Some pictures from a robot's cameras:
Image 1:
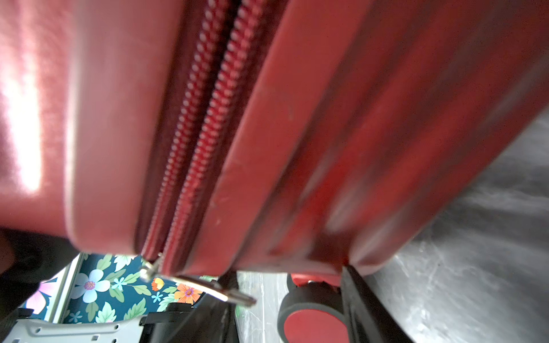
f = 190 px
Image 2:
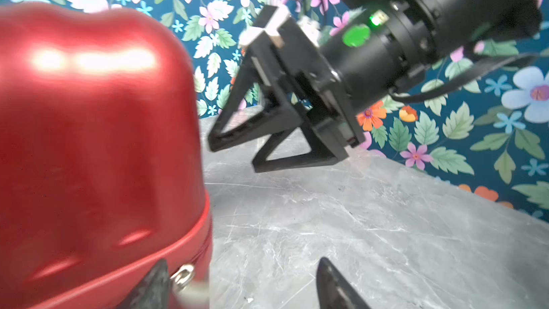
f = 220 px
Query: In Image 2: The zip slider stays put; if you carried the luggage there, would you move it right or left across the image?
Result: Right.
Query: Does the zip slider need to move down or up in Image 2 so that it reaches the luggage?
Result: Up.
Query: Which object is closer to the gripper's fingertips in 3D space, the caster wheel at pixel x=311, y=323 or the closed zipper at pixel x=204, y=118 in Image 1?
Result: The caster wheel.
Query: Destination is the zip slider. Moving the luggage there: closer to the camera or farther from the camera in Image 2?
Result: Farther.
